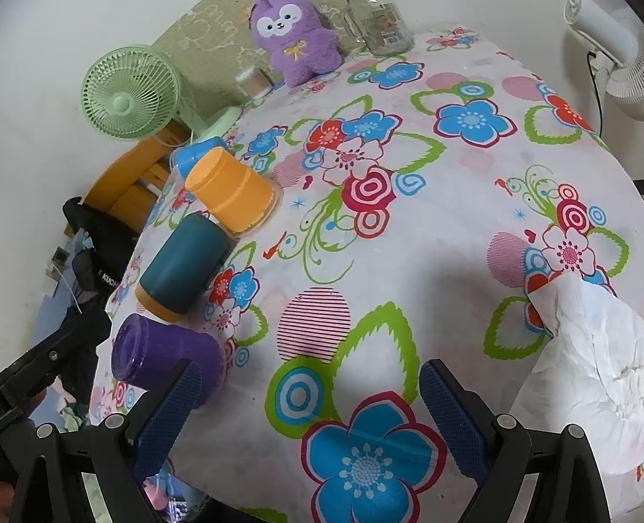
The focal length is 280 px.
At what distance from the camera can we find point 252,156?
37.9cm

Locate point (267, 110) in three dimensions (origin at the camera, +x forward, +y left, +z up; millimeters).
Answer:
(469, 97, 285)

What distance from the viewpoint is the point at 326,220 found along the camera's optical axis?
0.776 feet

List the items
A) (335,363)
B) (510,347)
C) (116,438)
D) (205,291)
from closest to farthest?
1. (116,438)
2. (510,347)
3. (335,363)
4. (205,291)

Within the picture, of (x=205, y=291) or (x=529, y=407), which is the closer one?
(x=529, y=407)

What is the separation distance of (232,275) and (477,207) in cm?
22.1

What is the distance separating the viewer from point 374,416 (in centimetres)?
13.9

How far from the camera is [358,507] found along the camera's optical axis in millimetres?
111

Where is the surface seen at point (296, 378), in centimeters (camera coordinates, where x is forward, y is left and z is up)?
(17.5, 1.6, -7.8)

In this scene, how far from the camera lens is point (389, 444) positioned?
0.415 ft

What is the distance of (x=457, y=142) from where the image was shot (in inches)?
8.31

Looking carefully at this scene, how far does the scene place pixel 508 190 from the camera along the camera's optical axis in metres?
0.167

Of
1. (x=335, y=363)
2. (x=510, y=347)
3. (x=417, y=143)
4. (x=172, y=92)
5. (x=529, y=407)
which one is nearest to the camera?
(x=529, y=407)

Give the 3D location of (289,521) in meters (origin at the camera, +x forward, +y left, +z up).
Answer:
(0.120, 0.019, -0.163)

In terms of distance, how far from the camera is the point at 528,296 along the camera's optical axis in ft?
0.422

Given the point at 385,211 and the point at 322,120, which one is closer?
the point at 385,211

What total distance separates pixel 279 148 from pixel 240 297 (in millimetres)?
212

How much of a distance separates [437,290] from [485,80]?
272mm

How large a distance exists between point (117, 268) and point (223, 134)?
709 millimetres

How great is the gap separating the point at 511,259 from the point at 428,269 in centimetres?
5.5

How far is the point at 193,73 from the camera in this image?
51.5 cm

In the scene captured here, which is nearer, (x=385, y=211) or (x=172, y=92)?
(x=385, y=211)

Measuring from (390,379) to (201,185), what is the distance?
218 mm
